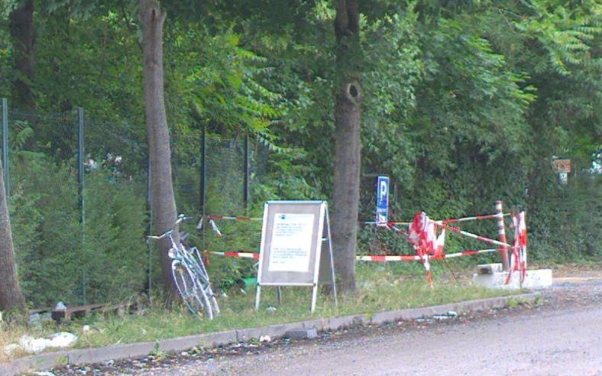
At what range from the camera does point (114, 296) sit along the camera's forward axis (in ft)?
86.5

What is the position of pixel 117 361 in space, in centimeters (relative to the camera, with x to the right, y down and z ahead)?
(-146, 137, 2077)

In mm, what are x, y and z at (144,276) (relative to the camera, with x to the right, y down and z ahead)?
(-1602, 896, 26820)

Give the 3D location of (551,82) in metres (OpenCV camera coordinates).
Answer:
(4.37, -1.84, 46.04)

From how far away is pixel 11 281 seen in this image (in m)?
22.4

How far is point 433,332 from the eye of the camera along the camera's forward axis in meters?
24.8

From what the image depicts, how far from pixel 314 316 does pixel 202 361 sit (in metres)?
3.96

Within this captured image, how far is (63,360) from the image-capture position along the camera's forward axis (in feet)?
65.1

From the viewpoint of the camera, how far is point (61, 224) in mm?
24476

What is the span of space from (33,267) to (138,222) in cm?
668

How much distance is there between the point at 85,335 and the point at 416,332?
456 centimetres

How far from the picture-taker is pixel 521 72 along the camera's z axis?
145 ft

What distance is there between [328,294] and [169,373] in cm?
860

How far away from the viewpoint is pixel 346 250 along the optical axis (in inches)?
1040

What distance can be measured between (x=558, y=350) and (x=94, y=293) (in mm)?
5334

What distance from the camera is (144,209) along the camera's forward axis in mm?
27508

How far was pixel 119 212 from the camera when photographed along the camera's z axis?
88.3 feet
